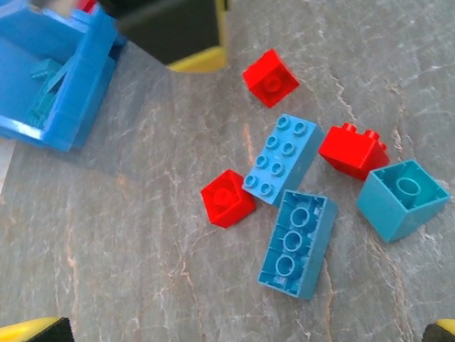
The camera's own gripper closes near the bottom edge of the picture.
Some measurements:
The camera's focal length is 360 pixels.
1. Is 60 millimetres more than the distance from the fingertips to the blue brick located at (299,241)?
No
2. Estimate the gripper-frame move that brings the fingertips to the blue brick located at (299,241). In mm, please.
Right 34 millimetres, down 56 millimetres, forward 135 millimetres
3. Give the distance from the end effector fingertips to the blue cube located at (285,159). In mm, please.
173 millimetres
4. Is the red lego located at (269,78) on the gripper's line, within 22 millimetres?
No
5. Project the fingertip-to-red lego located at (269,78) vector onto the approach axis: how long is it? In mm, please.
219 millimetres
